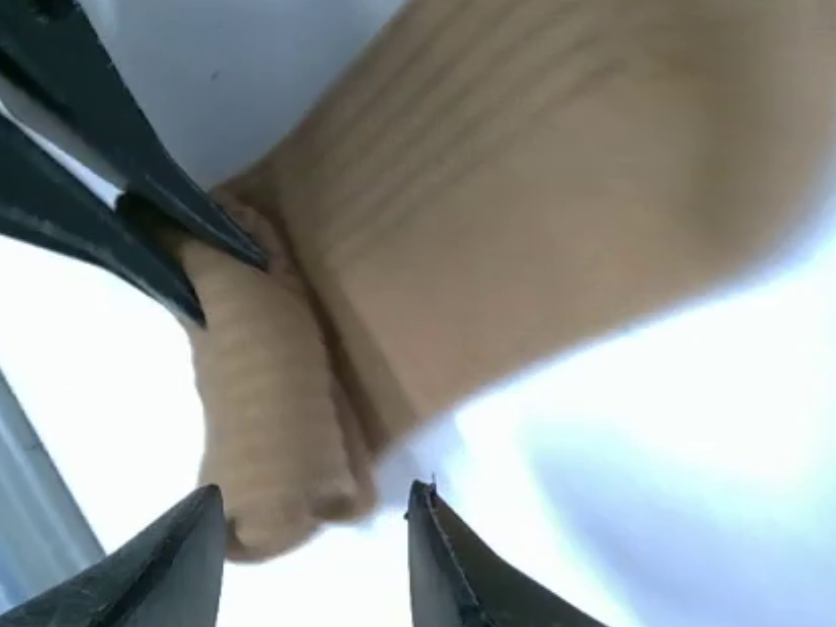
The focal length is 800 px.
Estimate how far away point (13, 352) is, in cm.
29.3
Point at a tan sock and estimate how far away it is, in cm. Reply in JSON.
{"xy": [593, 124], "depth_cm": 14.8}
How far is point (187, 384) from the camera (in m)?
0.25
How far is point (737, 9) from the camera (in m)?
0.13
